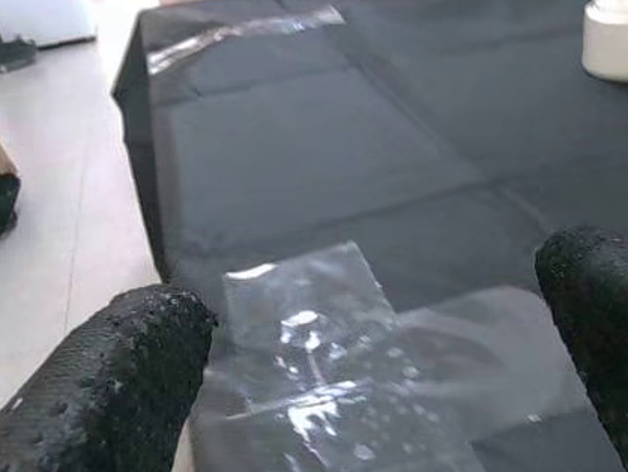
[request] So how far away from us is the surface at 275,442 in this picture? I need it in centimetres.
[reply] 18.2 centimetres
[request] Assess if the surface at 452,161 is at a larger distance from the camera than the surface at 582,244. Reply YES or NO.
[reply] YES
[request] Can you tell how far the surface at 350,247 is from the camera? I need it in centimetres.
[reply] 26.2 centimetres
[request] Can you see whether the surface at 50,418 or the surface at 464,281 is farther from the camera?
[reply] the surface at 464,281
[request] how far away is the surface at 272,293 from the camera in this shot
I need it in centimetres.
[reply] 24.3 centimetres
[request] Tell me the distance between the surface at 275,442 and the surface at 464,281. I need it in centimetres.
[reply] 9.5 centimetres
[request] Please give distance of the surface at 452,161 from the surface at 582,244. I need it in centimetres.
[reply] 22.8 centimetres
